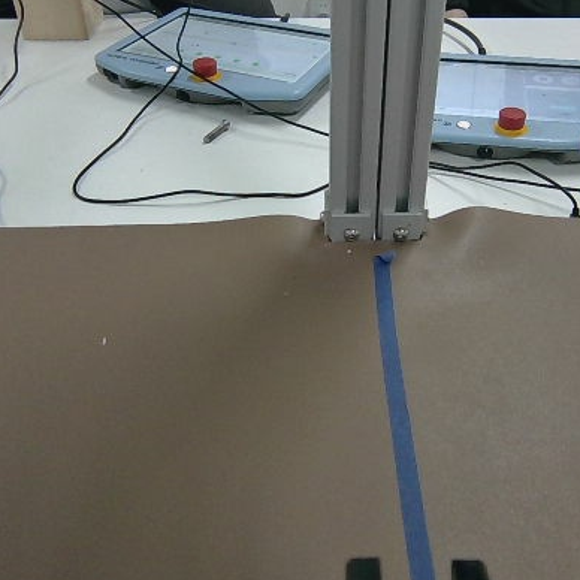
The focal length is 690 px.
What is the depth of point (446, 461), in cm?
33.2
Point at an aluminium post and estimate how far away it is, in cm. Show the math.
Pixel: (375, 47)
Endpoints: (332, 52), (441, 55)
Size in pixels = √((441 - 332)² + (55 - 52)²) = 109 px
Actual size ≈ 6.1 cm
Depth = focal length · actual size / size in pixels = 690 · 6.1 / 109 = 38.6 cm
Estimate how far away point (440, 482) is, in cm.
32.3
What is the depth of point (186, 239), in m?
0.465
